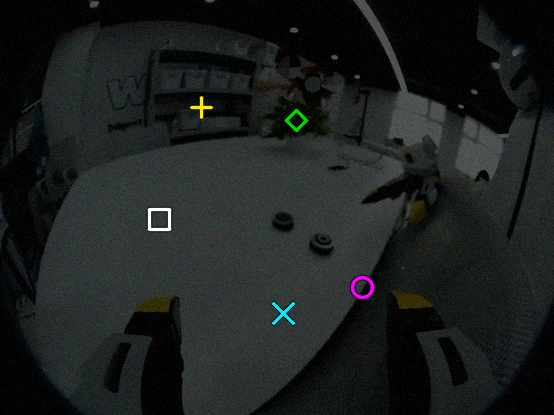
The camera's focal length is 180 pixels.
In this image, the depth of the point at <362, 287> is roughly 246 mm.
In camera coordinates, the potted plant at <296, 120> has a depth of 836 mm.
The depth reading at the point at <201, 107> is 2277 mm.
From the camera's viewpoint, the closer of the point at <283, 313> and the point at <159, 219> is the point at <283, 313>.
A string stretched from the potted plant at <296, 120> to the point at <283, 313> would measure 867 mm.
